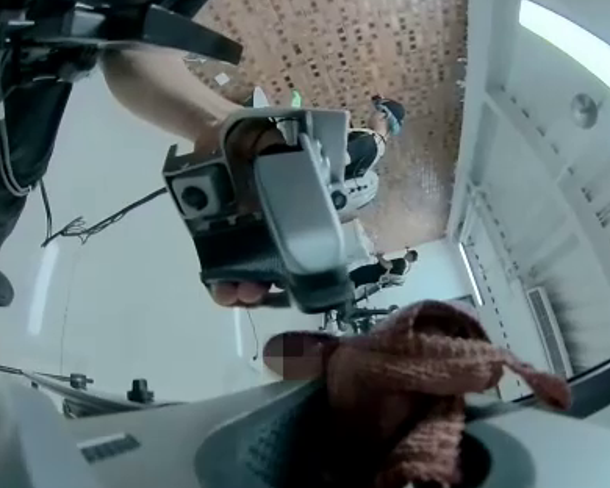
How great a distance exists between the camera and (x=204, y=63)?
160.8cm

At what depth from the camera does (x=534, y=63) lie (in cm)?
103.9

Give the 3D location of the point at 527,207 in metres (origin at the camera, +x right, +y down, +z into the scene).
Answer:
(2.260, -0.429, 1.760)

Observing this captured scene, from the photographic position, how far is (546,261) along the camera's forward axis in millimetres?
1592

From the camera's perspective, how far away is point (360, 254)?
352.9cm

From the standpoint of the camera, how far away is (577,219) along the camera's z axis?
0.934 meters

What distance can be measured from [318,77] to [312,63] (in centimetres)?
13.0

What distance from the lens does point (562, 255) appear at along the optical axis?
1333 millimetres

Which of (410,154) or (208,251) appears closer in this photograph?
(208,251)

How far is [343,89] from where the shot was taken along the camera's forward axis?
1.845 metres

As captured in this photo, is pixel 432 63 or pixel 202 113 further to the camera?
pixel 432 63

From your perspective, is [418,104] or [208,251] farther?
[418,104]

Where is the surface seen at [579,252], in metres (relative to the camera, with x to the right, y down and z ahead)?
(2.150, 0.035, 1.100)

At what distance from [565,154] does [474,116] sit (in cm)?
109.8

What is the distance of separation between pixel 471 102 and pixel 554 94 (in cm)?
88.5

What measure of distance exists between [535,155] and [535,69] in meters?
0.724

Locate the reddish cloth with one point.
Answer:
(418,369)

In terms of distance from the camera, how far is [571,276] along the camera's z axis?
48.35 inches
